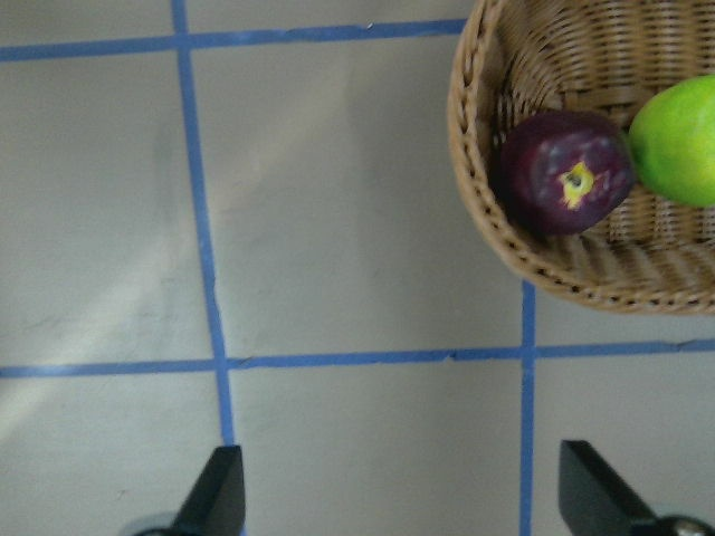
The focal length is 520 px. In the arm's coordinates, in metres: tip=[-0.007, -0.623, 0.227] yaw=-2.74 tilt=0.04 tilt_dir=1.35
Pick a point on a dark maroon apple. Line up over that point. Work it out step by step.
Dark maroon apple: at (566, 166)
Where the gripper would land: (385, 306)
Gap right in the image ≈ 0.102 m
Gap up in the image ≈ 0.096 m
Image right, in the arm's axes = (cos(yaw), sin(yaw)) = (cos(-2.74), sin(-2.74)) = (-0.920, -0.391)
Image up, in the arm's axes = (-sin(yaw), cos(yaw)) = (0.391, -0.920)
Move = gap right × image right + gap up × image up = 0.102 × (-0.920, -0.391) + 0.096 × (0.391, -0.920) = (-0.056, -0.128) m
Goal = tip + move = (-0.007, -0.623) + (-0.056, -0.128) = (-0.063, -0.751) m
Distance to move = √((-0.056)² + (-0.128)²) = 0.140 m
Lined up to begin with (within 0.02 m)? 0.140 ≥ 0.02, so no
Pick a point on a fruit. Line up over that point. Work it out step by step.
Fruit: at (671, 133)
Where the gripper would land: (385, 306)
Gap right in the image ≈ 0.167 m
Gap up in the image ≈ 0.115 m
Image right, in the arm's axes = (cos(yaw), sin(yaw)) = (cos(-2.74), sin(-2.74)) = (-0.920, -0.391)
Image up, in the arm's axes = (-sin(yaw), cos(yaw)) = (0.391, -0.920)
Move = gap right × image right + gap up × image up = 0.167 × (-0.920, -0.391) + 0.115 × (0.391, -0.920) = (-0.109, -0.171) m
Goal = tip + move = (-0.007, -0.623) + (-0.109, -0.171) = (-0.116, -0.794) m
Distance to move = √((-0.109)² + (-0.171)²) = 0.203 m
Lined up to begin with (within 0.02 m)? 0.203 ≥ 0.02, so no
